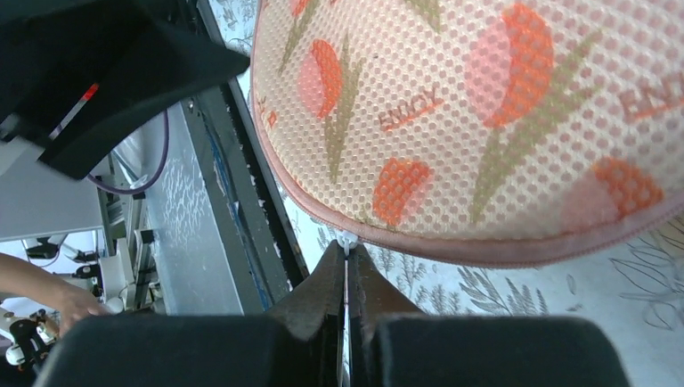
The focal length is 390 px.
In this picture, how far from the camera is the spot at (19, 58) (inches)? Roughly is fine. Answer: 7 in
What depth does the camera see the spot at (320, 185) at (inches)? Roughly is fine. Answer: 5 in
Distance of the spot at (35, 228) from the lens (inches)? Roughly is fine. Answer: 79 in
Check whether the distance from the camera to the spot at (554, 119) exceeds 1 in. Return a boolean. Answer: true
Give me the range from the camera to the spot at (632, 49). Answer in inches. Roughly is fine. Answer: 3 in
